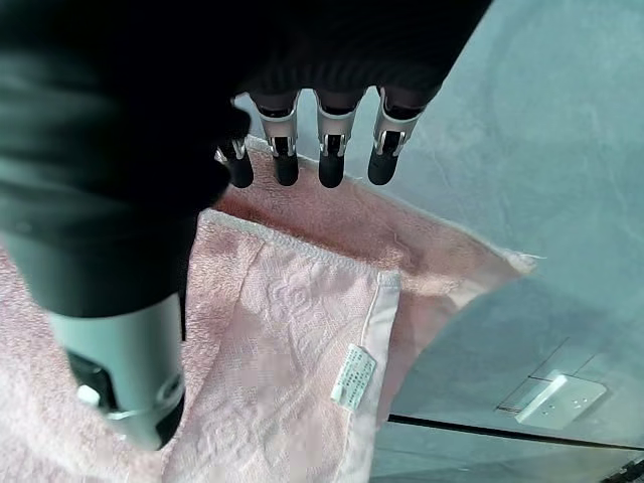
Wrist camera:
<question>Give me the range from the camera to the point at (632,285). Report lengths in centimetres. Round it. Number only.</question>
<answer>32</answer>
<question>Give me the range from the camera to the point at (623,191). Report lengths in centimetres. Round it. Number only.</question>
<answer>26</answer>
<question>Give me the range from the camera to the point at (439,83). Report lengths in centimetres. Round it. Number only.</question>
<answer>9</answer>
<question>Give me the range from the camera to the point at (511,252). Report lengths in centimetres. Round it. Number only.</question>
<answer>27</answer>
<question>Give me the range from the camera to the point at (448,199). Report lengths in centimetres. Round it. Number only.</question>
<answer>24</answer>
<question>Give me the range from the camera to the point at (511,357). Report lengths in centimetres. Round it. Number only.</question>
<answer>36</answer>
